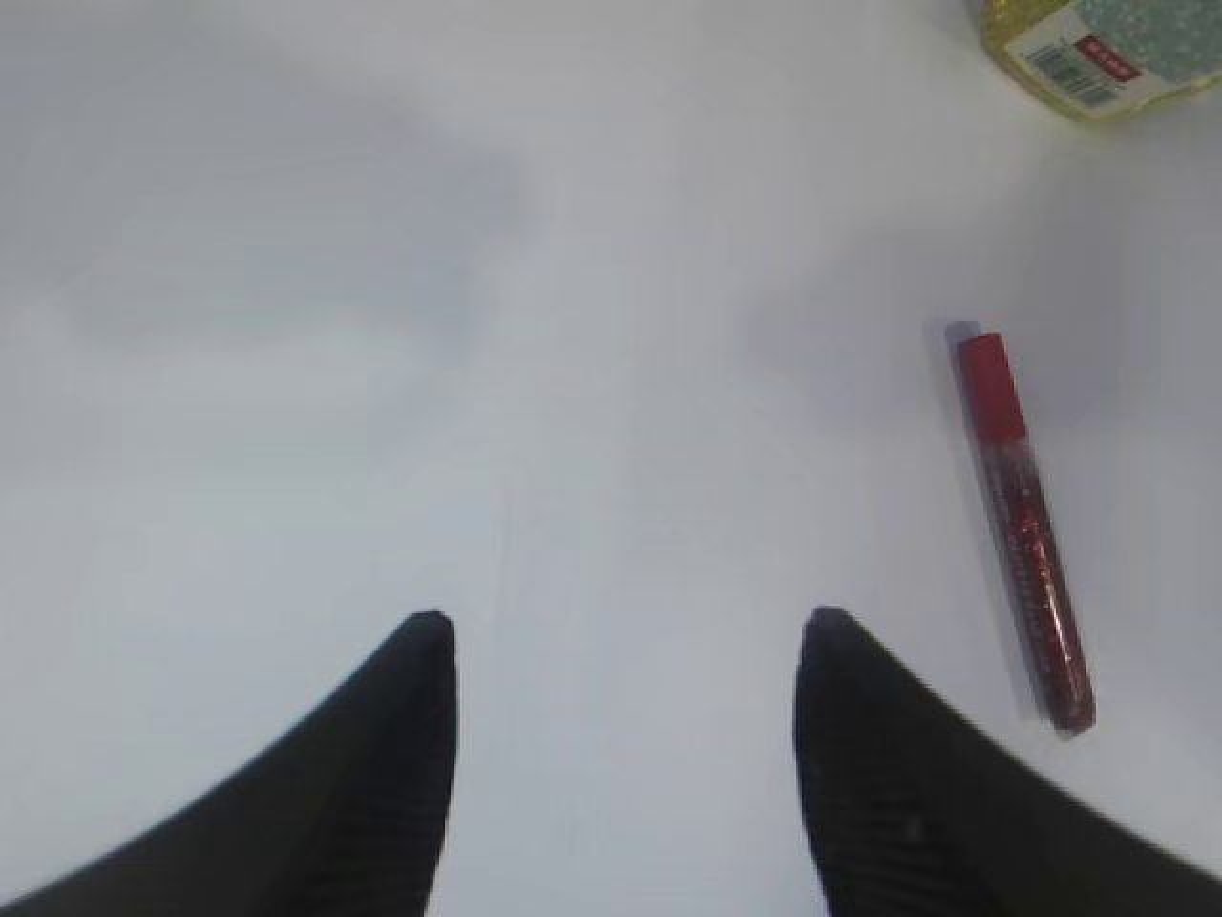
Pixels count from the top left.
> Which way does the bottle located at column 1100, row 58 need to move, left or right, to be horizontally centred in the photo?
Left.
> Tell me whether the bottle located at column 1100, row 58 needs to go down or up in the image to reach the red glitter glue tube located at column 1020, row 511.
Down.
